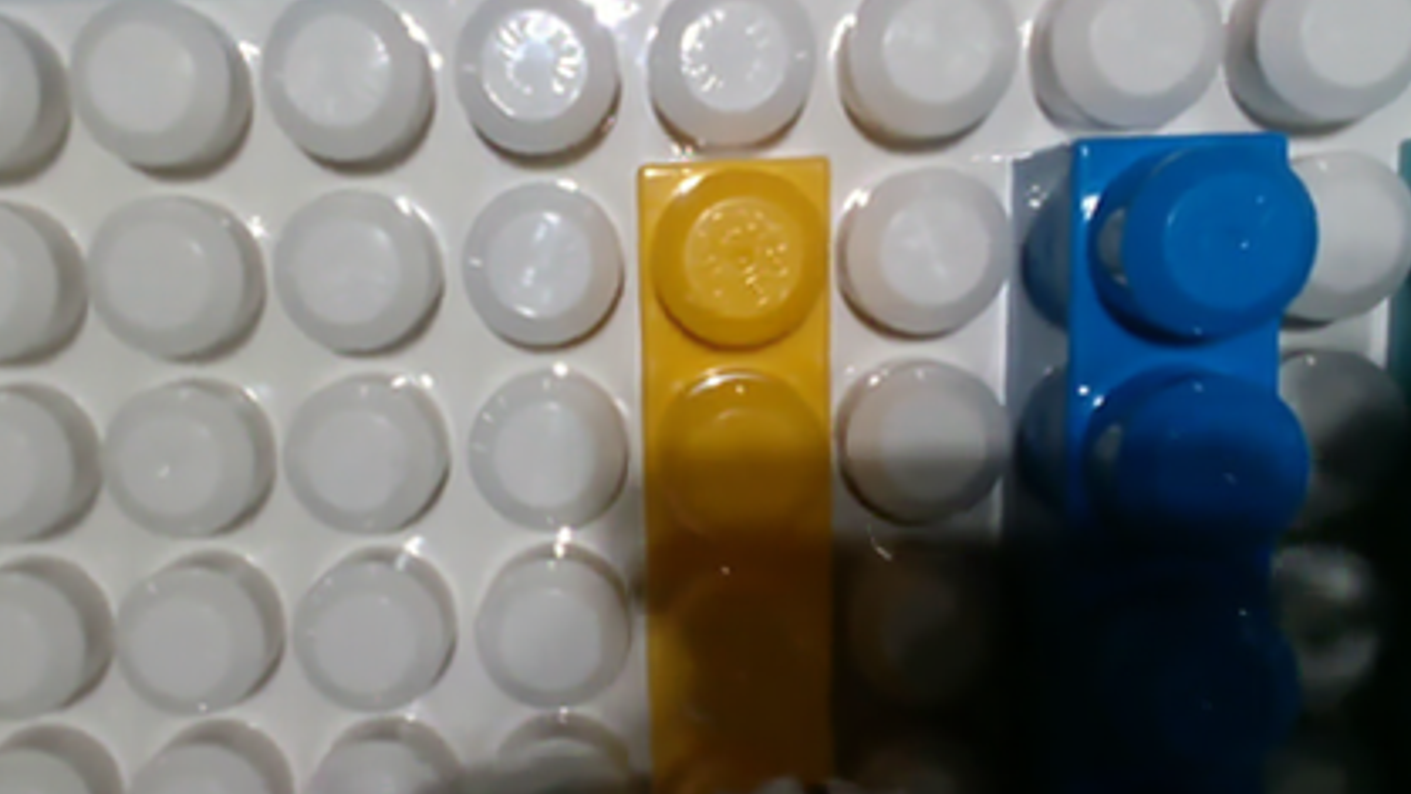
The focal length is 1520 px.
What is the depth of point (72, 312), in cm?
26.8
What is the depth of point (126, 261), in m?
0.257
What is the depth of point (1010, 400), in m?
0.262
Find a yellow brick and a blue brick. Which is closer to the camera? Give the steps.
Yellow brick: at (734, 217), depth ~ 23.4 cm
Blue brick: at (1169, 251), depth ~ 20.9 cm
Depths: 20.9 < 23.4
Answer: blue brick
